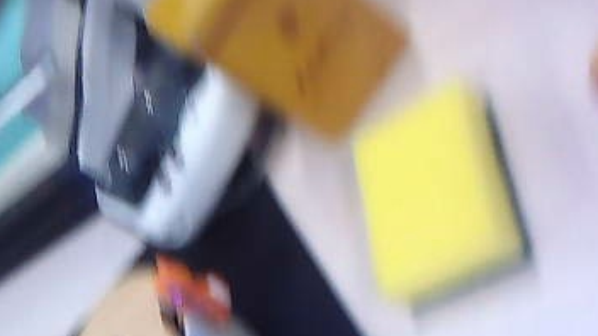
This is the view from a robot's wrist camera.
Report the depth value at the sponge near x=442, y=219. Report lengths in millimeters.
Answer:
367 millimetres
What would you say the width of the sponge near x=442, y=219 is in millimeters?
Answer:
71 millimetres
